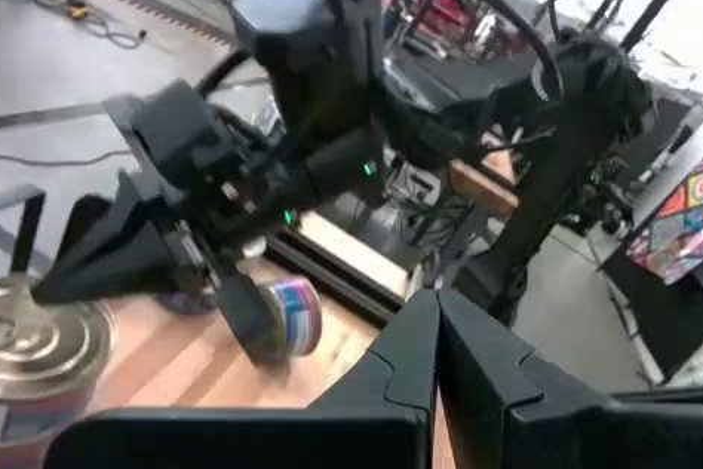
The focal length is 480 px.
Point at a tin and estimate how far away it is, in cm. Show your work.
Position in the image: (15, 353)
Endpoints: (16, 276), (16, 443)
Size in pixels = 443 - 276 = 167 px
Physical size ≈ 9.0 cm
Depth = focal length * physical size / size in pixels = 480 * 9.0 / 167 = 25.9 cm
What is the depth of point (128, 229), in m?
0.267
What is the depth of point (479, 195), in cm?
162.3
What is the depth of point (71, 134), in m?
2.121
